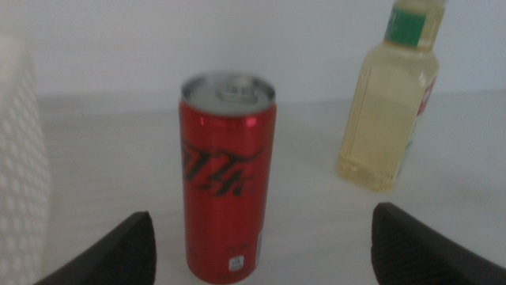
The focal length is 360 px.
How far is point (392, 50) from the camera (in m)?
0.31
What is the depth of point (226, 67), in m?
0.47
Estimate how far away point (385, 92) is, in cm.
32.2
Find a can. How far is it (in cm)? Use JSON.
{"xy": [228, 178], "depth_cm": 20.4}
